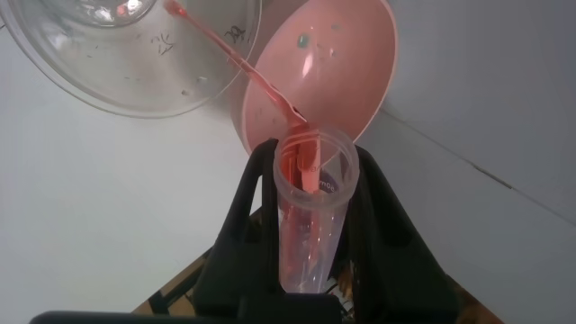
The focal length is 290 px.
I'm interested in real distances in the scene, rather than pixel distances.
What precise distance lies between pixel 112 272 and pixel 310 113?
25.8 centimetres

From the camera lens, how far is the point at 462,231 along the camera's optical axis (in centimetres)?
41.7

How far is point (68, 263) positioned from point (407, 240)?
29.4cm

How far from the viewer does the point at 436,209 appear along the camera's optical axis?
0.437 metres

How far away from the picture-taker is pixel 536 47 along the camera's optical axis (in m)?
0.214

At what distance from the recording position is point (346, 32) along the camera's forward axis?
0.837 feet

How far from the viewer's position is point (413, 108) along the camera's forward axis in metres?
0.376

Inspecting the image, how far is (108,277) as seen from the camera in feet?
0.972

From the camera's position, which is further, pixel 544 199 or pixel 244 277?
pixel 544 199

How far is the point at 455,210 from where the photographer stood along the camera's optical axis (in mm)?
410

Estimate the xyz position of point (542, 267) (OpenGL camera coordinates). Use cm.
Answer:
(30.6, -12.2, -34.6)

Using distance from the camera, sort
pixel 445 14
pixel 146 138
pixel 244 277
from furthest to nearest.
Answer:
pixel 445 14 > pixel 146 138 > pixel 244 277

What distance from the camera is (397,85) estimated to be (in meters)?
0.373

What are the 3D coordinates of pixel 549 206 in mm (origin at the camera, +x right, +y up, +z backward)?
(271, -43, -298)

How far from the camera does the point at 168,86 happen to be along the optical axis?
0.220 m

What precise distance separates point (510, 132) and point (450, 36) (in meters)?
0.110

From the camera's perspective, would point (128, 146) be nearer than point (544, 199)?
Yes

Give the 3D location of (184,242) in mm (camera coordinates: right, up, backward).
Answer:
(-118, -89, -337)

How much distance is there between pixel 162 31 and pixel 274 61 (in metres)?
0.092

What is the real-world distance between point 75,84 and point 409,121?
0.374 meters

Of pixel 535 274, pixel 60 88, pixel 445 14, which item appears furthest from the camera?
pixel 535 274

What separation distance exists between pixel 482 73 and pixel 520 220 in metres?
0.191

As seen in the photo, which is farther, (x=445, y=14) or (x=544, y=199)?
(x=544, y=199)
